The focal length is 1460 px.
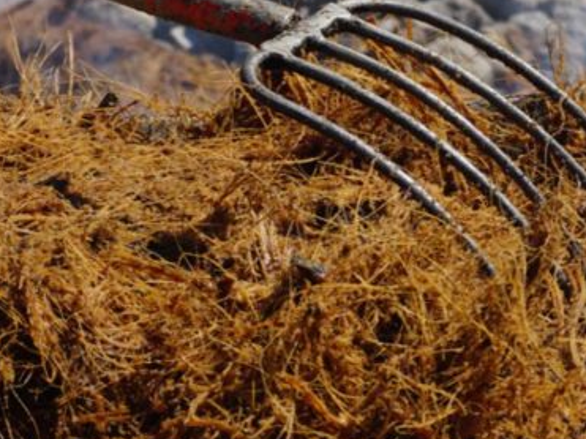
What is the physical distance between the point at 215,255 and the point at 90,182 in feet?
1.03

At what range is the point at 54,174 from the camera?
2.40m

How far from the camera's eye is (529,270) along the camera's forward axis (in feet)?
7.32

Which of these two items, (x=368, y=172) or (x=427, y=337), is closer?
(x=427, y=337)

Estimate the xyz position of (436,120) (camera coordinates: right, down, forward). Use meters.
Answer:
(0.26, -0.18, 2.59)

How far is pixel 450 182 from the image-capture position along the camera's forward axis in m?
2.47

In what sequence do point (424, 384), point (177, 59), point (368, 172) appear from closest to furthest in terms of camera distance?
point (424, 384) < point (368, 172) < point (177, 59)

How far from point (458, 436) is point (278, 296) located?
1.02ft

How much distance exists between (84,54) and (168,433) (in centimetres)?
304

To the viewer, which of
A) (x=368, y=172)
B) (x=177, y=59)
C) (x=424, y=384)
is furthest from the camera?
(x=177, y=59)

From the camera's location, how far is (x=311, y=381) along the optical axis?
76.8 inches

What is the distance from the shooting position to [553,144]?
7.82 ft

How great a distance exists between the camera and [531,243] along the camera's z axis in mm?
2246

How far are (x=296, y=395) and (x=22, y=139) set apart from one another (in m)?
0.84

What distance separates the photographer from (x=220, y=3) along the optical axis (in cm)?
235

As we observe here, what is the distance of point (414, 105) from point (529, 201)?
31 centimetres

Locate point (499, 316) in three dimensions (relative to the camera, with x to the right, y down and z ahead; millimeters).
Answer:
(282, 133, 1985)

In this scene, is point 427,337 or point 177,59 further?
point 177,59

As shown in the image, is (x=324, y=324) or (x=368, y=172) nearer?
(x=324, y=324)

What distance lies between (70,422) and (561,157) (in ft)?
3.05

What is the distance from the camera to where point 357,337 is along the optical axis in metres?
2.00

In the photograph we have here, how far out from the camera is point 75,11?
5197mm

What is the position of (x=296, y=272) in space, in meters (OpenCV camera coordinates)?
(0.01, 0.07, 2.02)
